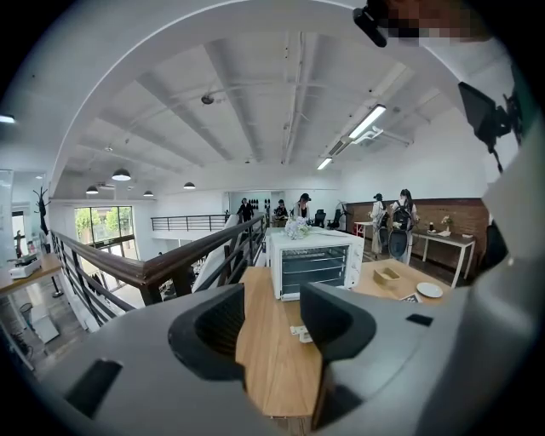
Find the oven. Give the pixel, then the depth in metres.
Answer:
[312, 260], 0.540 metres

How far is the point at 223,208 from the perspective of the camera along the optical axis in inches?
240.01

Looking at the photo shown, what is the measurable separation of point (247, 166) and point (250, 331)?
630.3 cm

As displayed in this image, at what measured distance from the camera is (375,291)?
50.7 centimetres

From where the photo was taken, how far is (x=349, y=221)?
522.1cm

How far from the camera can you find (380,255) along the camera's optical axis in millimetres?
2836

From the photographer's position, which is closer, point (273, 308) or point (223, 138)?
point (273, 308)

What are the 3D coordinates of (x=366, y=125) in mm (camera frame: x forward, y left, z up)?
(1936, -1957, 1941)

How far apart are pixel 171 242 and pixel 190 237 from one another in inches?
77.98

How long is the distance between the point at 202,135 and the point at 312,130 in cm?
353.1

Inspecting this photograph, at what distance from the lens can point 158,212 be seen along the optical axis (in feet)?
19.437

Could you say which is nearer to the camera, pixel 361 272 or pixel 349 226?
pixel 361 272

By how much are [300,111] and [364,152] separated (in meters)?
3.078

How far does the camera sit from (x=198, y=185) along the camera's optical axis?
589.4 cm

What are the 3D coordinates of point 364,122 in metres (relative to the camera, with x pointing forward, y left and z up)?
(1.857, -1.857, 1.944)

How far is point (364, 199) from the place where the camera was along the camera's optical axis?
436.3 centimetres

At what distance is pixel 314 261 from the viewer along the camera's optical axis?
1.771 feet

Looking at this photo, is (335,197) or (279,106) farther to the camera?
(335,197)
